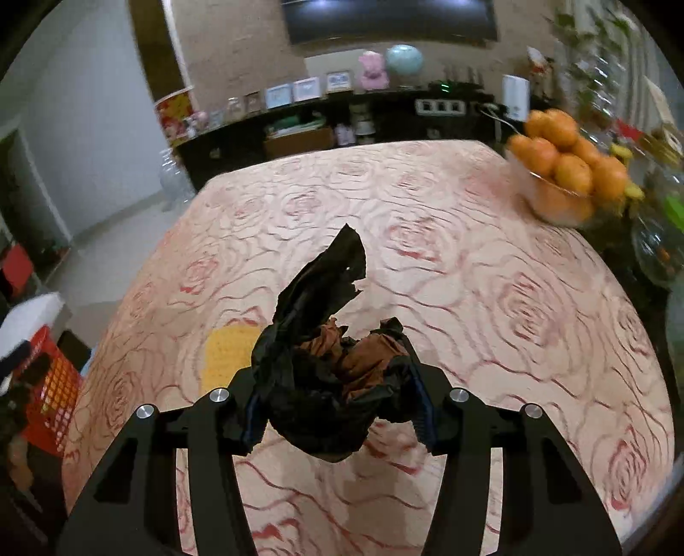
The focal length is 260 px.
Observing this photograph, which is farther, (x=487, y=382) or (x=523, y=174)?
(x=523, y=174)

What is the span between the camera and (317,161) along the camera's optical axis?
0.486 meters

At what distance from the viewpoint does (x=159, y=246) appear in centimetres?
37.7

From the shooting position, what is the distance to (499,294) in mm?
203

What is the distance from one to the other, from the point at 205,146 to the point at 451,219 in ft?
4.486

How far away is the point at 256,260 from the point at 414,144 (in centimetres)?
41.3

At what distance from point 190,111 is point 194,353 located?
1874 millimetres

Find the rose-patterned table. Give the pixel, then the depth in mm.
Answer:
[492, 299], 201 mm

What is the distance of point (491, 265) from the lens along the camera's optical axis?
0.227 m

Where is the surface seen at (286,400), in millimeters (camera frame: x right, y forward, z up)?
(-17, 77, -38)

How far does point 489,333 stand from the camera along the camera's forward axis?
0.180 meters

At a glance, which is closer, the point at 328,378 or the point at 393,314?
the point at 328,378

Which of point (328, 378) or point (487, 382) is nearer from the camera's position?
point (328, 378)

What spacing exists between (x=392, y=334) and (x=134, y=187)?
2.615 metres

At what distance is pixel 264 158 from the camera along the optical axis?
124.2 cm

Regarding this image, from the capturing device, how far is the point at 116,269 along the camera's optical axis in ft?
4.012

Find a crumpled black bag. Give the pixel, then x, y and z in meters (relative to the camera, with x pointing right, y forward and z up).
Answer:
(321, 341), at (-0.007, 0.096, -0.022)

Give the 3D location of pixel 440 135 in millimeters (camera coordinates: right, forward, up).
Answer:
(467, 1030, 681)

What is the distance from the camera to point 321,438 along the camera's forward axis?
82mm
